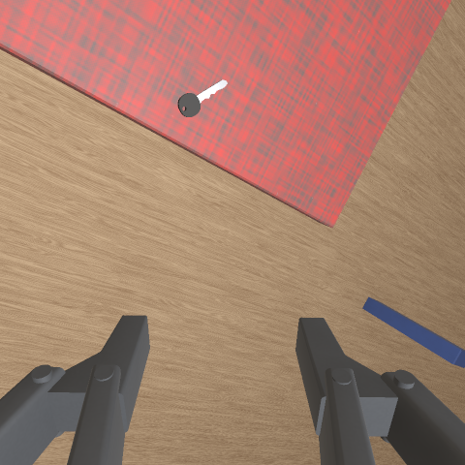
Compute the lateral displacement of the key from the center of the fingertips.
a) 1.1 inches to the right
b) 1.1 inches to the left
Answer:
b)
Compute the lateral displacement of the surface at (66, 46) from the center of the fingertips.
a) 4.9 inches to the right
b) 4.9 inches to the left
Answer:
b)
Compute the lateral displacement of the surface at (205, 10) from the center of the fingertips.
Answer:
0.7 inches to the left
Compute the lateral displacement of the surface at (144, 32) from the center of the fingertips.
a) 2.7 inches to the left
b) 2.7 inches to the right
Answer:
a)
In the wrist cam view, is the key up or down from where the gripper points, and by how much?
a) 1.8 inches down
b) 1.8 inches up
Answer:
b)
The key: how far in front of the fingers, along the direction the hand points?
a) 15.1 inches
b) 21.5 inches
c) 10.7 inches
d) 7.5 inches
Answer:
c)
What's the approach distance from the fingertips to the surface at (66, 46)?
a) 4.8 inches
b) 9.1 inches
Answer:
b)
